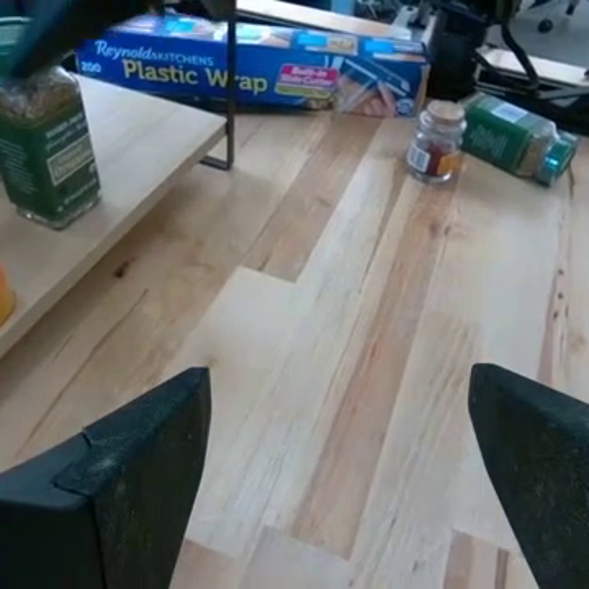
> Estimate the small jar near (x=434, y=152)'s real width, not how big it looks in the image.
0.038 metres
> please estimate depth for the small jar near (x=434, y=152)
0.447 metres
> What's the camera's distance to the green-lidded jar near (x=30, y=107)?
0.267 metres
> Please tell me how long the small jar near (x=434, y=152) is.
0.066 metres
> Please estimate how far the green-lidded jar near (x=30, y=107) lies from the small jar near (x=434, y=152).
0.313 metres
